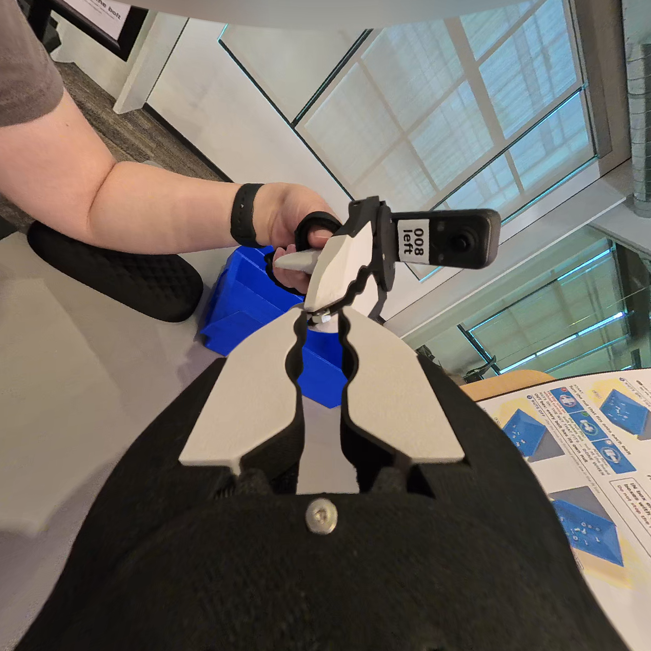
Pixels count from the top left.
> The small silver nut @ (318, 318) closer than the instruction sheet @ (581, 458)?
yes
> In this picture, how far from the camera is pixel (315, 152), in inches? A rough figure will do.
100 in
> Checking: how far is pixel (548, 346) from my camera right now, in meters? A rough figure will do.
4.65 m
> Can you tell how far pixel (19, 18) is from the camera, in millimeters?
197 mm
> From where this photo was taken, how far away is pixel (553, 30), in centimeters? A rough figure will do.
214 cm
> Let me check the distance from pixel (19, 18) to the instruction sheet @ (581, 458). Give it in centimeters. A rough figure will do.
72 cm
